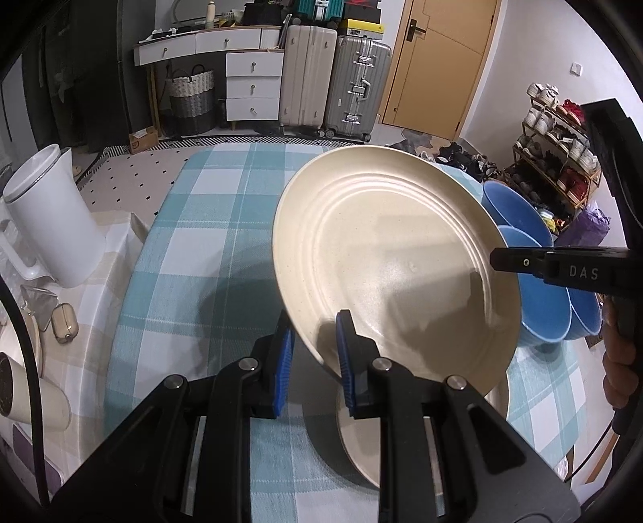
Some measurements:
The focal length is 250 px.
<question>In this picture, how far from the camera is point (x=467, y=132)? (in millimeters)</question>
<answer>2432 mm</answer>
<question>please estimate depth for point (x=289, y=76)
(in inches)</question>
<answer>57.8 in</answer>
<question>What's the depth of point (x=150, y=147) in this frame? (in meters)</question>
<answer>1.544 m</answer>
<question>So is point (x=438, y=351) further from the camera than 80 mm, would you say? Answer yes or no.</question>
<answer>yes</answer>
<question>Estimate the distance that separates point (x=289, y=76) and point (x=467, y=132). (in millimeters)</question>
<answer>2346 mm</answer>
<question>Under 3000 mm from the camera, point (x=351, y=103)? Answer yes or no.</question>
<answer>yes</answer>
